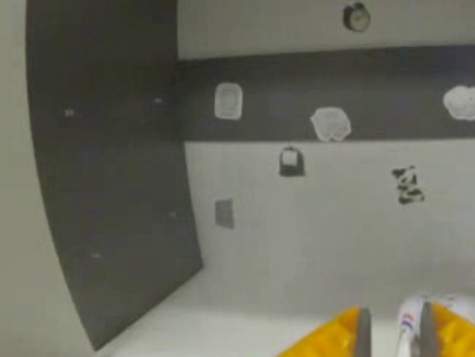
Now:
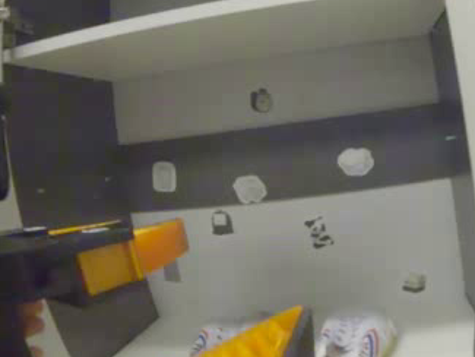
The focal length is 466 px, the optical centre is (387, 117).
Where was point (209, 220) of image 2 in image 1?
[277, 157]
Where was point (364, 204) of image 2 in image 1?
[467, 155]
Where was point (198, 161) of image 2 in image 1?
[271, 86]
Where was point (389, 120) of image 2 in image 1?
out of view
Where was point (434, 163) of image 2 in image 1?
out of view
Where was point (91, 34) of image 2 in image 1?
out of view
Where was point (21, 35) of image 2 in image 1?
out of view
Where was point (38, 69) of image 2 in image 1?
out of view
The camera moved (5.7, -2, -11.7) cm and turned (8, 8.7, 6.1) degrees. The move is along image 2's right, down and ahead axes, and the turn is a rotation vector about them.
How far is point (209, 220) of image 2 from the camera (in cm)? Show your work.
In image 1: (277, 157)
Lens distortion: too large to triangulate
Estimated depth ≈ 65.6 cm
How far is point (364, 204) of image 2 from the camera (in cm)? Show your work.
In image 1: (467, 155)
Lens distortion: too large to triangulate
Estimated depth ≈ 67.2 cm
